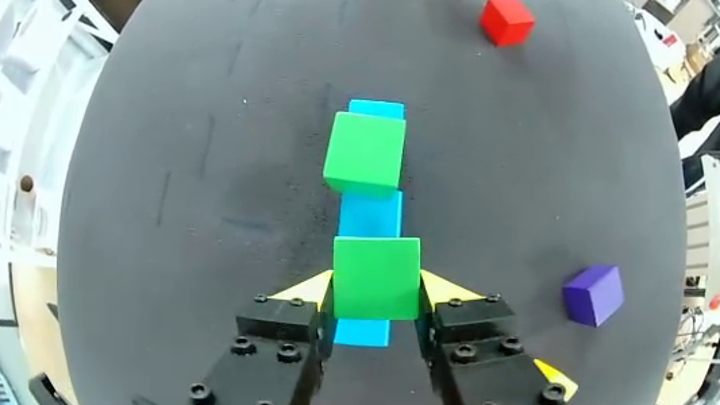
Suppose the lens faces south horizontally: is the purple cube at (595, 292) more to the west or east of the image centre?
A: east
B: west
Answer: B
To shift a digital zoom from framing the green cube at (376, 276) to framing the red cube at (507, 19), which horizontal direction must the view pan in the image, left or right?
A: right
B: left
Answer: A
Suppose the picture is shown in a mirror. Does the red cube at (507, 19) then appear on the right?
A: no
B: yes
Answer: A
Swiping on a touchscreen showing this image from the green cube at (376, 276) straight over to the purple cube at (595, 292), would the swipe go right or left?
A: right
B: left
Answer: A
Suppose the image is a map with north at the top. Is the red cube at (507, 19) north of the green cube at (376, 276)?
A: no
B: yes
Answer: B
